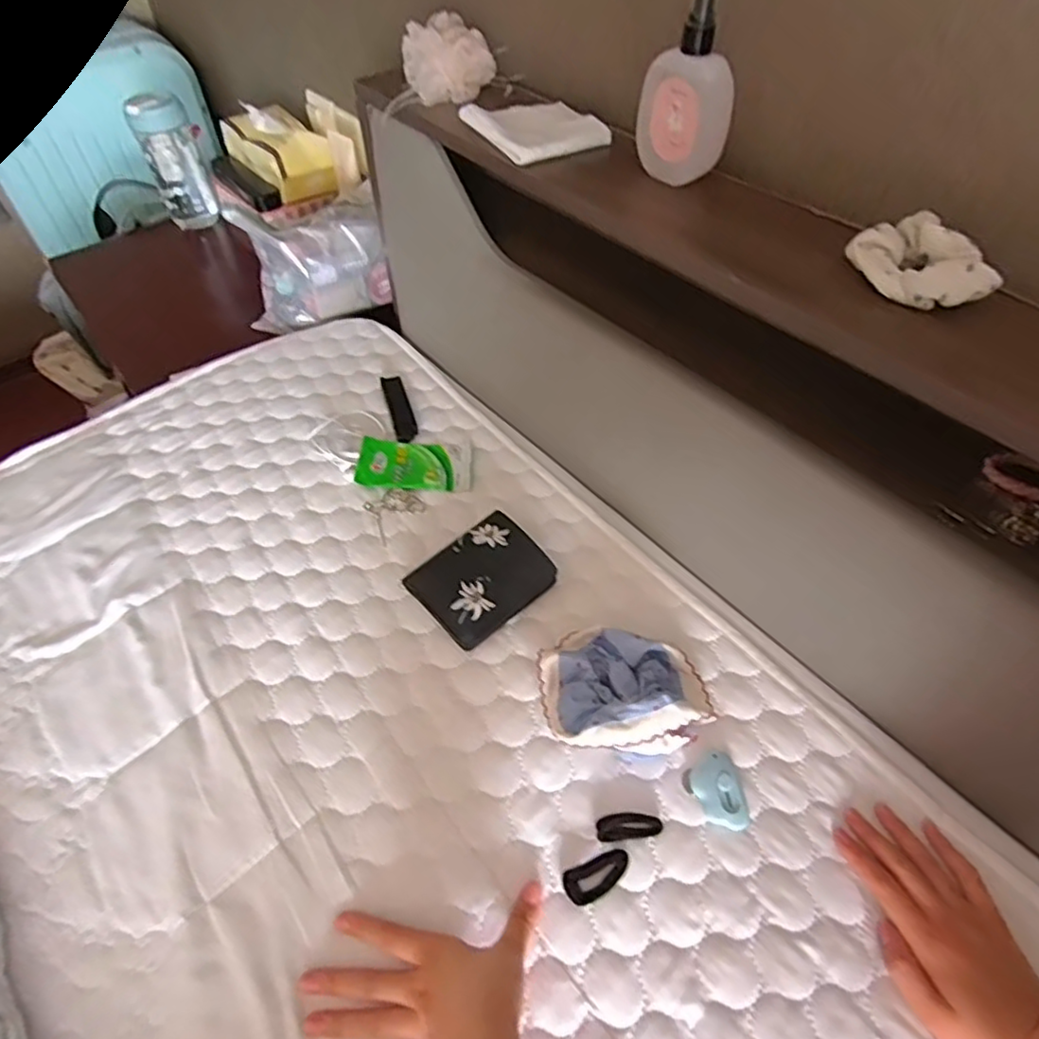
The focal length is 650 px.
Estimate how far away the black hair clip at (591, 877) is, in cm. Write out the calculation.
Edge pixels: (563, 890), (629, 858)
Actual size ≈ 5.1 cm
Apparent size = √((629 − 563)² + (890 − 858)²) = 73 px
Distance from the camera = focal length × actual size / apparent size = 650 × 5.1 / 73 = 45.4 cm
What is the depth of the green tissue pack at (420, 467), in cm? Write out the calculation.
Edge pixels: (356, 461), (472, 470)
Actual size ≈ 12.5 cm
Apparent size = √((472 − 356)² + (470 − 461)²) = 116 px
Distance from the camera = focal length × actual size / apparent size = 650 × 12.5 / 116 = 70.0 cm
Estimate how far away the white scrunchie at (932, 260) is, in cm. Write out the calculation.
Edge pixels: (845, 257), (984, 257)
Actual size ≈ 9.0 cm
Apparent size = 984 − 845 = 139 px
Distance from the camera = focal length × actual size / apparent size = 650 × 9.0 / 139 = 42.1 cm
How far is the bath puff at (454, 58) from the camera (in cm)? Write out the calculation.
Edge pixels: (445, 10), (445, 103)
Actual size ≈ 9.3 cm
Apparent size = 103 − 10 = 93 px
Distance from the camera = focal length × actual size / apparent size = 650 × 9.3 / 93 = 65.0 cm
